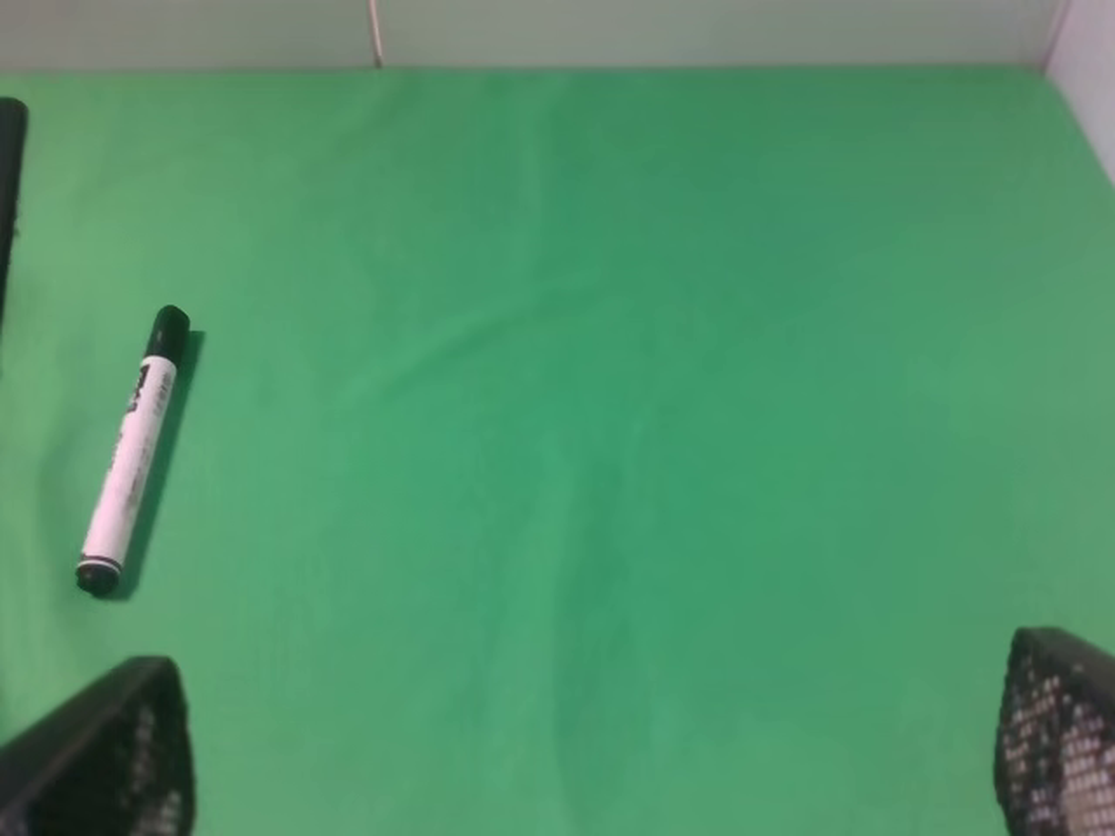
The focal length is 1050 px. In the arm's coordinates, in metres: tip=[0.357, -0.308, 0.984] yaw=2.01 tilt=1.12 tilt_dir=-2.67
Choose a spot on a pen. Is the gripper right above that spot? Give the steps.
Pen: pixel (133, 450)
Going straight down, the gripper lands: below the picture
Gap right in the picture ≈ -0.190 m
Gap up in the picture ≈ 0.226 m
Picture right, in the arm's axes = (cos(yaw), sin(yaw)) = (cos(2.01), sin(2.01)) = (-0.425, 0.905)
Picture up, in the arm's axes = (-sin(yaw), cos(yaw)) = (-0.905, -0.425)
Move = gap right × picture right + gap up × picture up = -0.190 × (-0.425, 0.905) + 0.226 × (-0.905, -0.425) = (-0.124, -0.268) m
Goal = tip + move = (0.357, -0.308) + (-0.124, -0.268) = (0.233, -0.576) m
Distance to move = √((-0.124)² + (-0.268)²) = 0.295 m
Lined up (within 0.02 m)? 0.295 ≥ 0.02, so no
